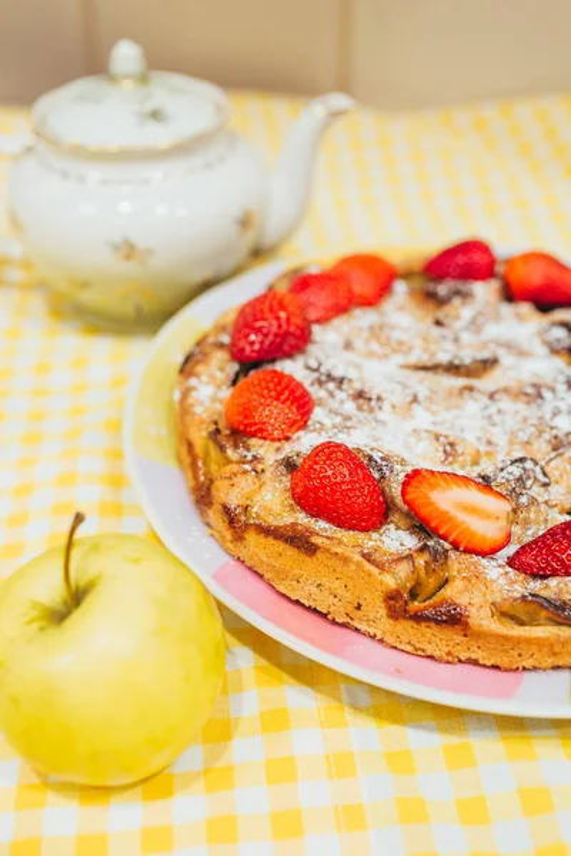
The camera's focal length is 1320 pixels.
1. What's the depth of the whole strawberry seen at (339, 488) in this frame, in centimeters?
It's roughly 43.5 centimeters from the lens.
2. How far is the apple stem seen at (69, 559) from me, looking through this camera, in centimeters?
Roughly 39.1 centimeters from the viewpoint.
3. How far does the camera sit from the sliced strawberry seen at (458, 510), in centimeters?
The camera is 43.4 centimeters from the sliced strawberry seen at (458, 510).
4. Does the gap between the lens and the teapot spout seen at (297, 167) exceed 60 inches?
No
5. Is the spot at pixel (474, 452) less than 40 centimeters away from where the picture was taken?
No
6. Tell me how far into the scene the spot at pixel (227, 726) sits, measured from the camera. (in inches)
17.0 inches from the camera.
